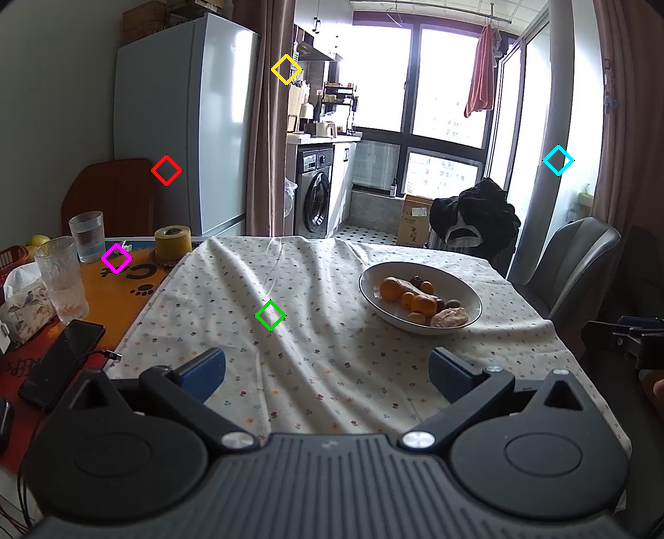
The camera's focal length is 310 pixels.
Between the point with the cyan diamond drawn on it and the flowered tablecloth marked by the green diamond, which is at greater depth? Farther: the point with the cyan diamond drawn on it
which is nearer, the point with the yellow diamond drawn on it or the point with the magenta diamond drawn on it It looks like the point with the magenta diamond drawn on it is nearer.
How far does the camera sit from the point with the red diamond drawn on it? 1.023 m from the camera.
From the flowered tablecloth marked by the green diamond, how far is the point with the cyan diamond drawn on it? Somewhere around 1.447 m.
